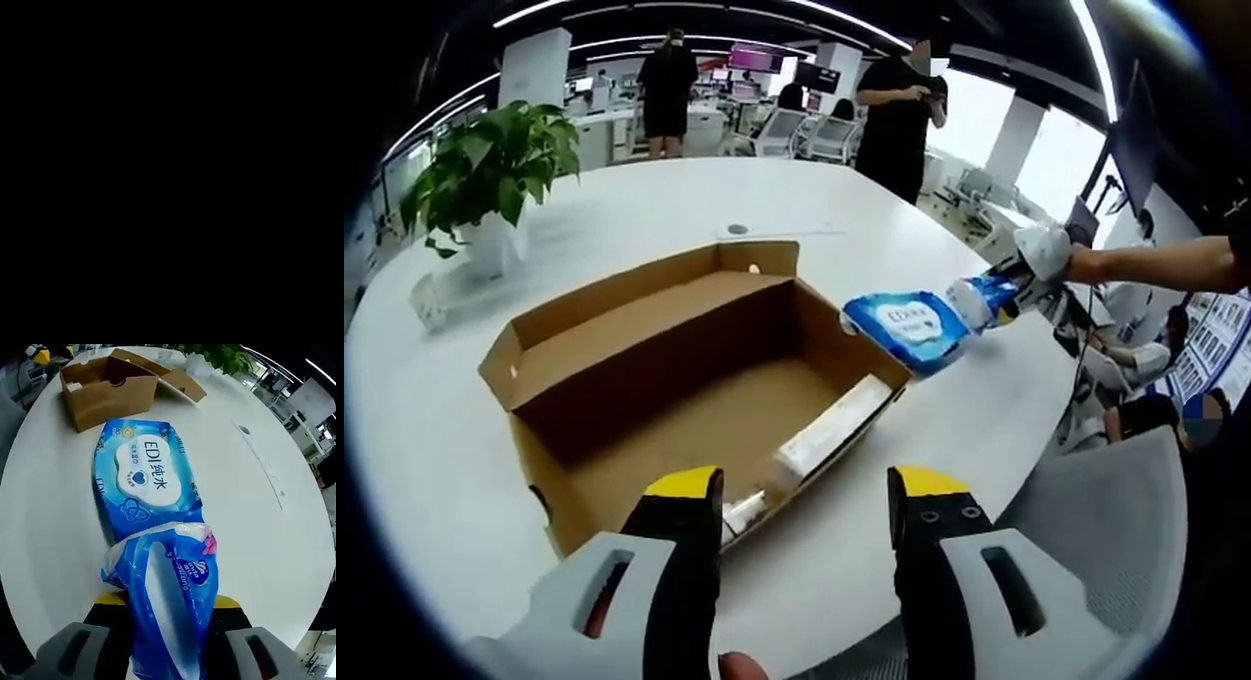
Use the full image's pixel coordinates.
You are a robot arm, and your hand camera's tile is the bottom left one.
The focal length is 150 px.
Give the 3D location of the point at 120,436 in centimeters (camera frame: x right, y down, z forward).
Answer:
(-6.4, -10.5, 17.8)

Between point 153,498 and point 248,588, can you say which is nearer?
point 153,498

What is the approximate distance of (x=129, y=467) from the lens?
165 mm

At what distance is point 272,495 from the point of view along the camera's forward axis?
0.924 feet

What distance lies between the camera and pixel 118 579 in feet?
0.268

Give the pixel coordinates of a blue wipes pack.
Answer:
(144, 480)

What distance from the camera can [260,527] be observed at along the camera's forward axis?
23.8cm

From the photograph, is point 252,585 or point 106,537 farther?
point 252,585

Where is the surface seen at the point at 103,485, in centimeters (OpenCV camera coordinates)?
(-7.1, -3.1, 15.3)

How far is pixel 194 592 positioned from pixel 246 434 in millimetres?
442

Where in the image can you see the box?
(109,383)

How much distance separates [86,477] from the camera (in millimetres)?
184

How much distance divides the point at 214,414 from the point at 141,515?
36.4 centimetres

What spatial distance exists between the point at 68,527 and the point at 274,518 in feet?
1.217

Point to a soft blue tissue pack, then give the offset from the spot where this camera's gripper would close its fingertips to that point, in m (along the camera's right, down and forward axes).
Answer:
[168, 575], offset (-0.011, -0.030, -0.045)

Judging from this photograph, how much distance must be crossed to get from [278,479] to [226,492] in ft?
0.747

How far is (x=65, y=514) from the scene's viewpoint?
0.526 ft

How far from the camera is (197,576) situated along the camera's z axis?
7.7 centimetres

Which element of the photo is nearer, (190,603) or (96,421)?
(190,603)

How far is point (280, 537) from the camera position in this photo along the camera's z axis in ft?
0.816
